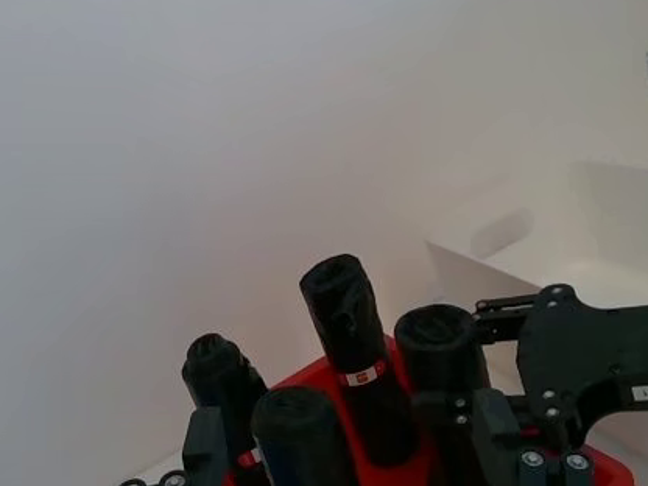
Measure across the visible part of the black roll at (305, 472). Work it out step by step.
Physical span: about 3.8 cm
Edges: (273, 484), (351, 456)
Span in the image = sqrt((351 - 273)^2 + (484 - 456)^2) = 83 px
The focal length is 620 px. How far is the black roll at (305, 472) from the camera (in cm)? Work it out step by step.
Distance = focal length * physical span / span in the image = 620 * 3.8 / 83 = 28.4 cm
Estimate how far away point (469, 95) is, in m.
0.630
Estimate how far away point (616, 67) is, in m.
0.729
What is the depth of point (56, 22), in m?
0.439
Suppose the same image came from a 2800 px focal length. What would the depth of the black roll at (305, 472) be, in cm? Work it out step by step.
Distance = focal length * physical span / span in the image = 2800 * 3.8 / 83 = 128.2 cm
